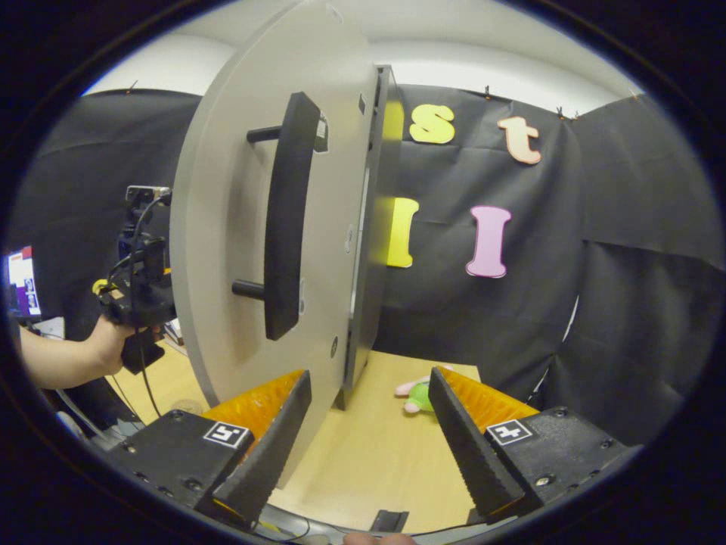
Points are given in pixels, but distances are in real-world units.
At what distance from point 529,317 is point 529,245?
28.0 centimetres

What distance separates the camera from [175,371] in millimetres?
466

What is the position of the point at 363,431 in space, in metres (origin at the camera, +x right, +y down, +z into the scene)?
(0.000, 0.407, 0.433)

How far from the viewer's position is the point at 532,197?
61.4cm

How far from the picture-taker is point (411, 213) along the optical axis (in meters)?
0.754

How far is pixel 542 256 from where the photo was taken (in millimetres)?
636

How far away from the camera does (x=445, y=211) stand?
2.356ft

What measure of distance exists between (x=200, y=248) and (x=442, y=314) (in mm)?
780

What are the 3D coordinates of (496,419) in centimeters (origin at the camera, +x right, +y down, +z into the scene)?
(5.8, 7.2, 7.4)

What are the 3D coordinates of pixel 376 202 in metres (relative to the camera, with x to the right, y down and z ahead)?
(0.022, -0.130, 0.380)

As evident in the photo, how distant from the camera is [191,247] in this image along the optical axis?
83 mm

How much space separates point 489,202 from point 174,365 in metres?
1.118

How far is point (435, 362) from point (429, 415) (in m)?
0.254

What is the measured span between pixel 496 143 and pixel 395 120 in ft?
1.524

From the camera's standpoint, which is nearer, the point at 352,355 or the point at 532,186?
the point at 352,355

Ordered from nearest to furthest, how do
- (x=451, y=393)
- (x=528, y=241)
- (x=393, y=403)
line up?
1. (x=451, y=393)
2. (x=393, y=403)
3. (x=528, y=241)

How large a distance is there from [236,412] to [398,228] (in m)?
0.750

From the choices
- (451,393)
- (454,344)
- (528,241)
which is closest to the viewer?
(451,393)

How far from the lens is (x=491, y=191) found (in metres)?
0.660

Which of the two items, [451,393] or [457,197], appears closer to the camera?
[451,393]

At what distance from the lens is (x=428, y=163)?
2.319 ft

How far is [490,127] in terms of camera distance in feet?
1.997
